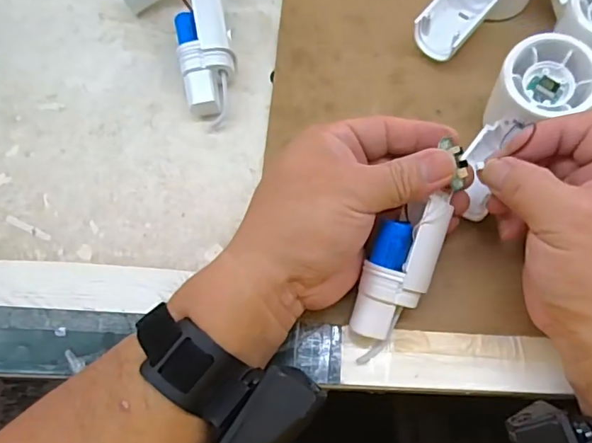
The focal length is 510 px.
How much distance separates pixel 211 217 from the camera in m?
0.353

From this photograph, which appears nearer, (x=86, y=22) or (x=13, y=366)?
(x=13, y=366)

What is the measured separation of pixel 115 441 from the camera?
242 mm

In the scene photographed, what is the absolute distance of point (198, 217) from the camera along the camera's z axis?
0.353 metres

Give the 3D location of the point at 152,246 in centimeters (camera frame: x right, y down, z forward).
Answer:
(-9.3, 1.8, 34.8)

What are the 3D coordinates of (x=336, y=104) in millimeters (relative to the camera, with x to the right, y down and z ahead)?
(30, -81, 376)

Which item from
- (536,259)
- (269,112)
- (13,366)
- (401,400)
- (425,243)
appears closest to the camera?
(536,259)

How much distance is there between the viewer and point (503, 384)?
291mm

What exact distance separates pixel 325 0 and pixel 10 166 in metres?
0.258

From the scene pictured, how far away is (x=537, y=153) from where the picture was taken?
0.896ft

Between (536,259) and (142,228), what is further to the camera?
(142,228)

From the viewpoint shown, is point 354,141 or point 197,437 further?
point 354,141

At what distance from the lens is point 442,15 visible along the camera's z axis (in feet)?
1.236

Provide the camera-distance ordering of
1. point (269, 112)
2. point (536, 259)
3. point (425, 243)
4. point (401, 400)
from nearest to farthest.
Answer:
point (536, 259)
point (425, 243)
point (269, 112)
point (401, 400)

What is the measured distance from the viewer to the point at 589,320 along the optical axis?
0.769 feet

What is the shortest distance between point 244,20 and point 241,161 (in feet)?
0.385

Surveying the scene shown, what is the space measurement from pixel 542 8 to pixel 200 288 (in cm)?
32.2

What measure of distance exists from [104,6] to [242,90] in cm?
13.5

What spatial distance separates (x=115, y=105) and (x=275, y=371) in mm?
241

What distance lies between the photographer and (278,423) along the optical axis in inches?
9.94

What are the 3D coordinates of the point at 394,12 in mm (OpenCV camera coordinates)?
(76, -155, 401)

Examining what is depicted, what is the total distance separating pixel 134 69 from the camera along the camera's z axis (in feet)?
1.330

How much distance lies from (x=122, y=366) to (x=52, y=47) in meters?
0.275
